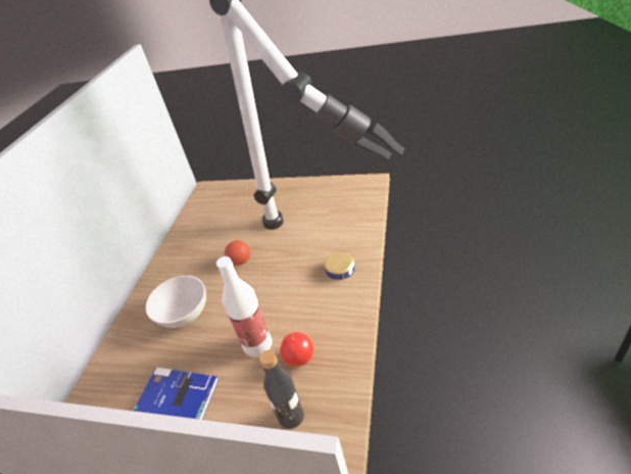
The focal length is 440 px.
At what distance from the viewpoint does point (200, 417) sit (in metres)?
0.999

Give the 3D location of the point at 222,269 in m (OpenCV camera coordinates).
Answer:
(-0.201, 0.069, 0.936)

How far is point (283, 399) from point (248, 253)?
55.8cm

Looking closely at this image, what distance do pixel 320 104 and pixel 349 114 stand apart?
0.073 m

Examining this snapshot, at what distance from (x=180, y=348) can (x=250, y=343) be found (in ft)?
0.736

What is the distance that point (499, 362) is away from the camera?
197.5cm

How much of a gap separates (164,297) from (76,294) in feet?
0.769

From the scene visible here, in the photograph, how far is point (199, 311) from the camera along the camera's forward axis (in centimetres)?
118.9

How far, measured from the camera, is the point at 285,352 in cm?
103.3

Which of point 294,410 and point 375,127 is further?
point 375,127

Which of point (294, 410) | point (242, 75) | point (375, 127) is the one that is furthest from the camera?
point (242, 75)

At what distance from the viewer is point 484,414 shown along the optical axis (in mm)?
1817

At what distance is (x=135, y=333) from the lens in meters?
1.227

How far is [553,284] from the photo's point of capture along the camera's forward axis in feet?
7.345

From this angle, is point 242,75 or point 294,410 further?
point 242,75

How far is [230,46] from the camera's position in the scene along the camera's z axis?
3.537 ft

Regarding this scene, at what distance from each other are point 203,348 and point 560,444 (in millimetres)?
1396

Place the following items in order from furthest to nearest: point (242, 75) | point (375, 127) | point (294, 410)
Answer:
point (242, 75) → point (375, 127) → point (294, 410)

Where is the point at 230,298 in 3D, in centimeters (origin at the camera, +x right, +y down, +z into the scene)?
(-19.2, 13.8, 98.2)

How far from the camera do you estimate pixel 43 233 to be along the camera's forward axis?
3.445 feet

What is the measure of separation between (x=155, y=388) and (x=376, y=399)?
3.691ft

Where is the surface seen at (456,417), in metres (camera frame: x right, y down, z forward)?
(0.565, 0.725, 1.823)
